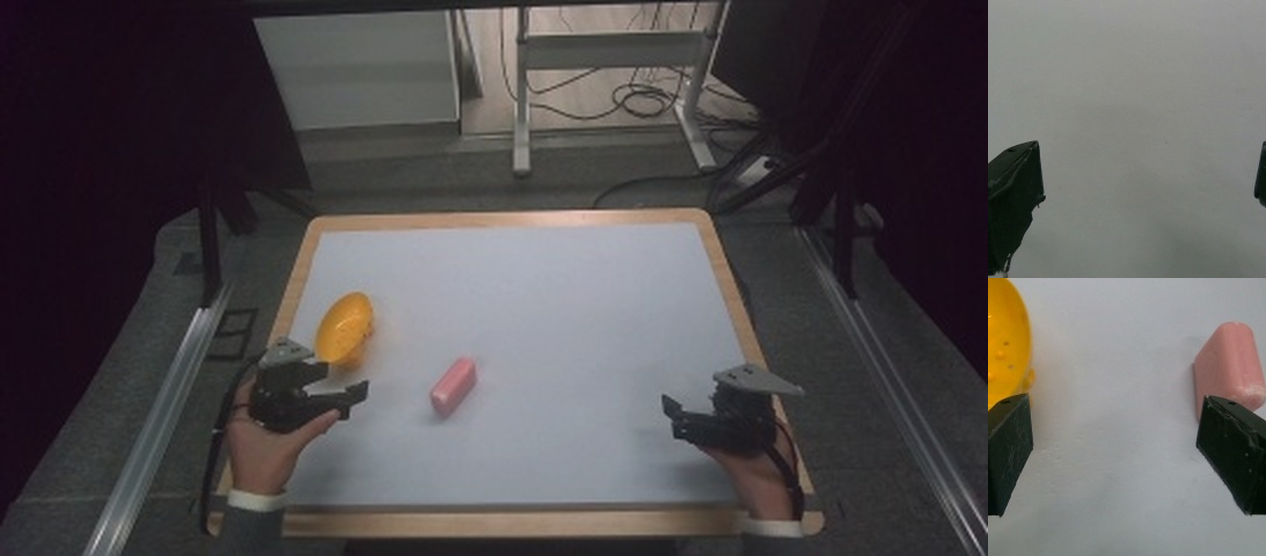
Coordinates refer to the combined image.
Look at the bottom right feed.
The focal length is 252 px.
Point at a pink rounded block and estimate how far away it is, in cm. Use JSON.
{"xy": [1229, 365], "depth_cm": 18.3}
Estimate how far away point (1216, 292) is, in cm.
30.8
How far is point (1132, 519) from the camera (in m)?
0.17
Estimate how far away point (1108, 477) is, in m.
0.18
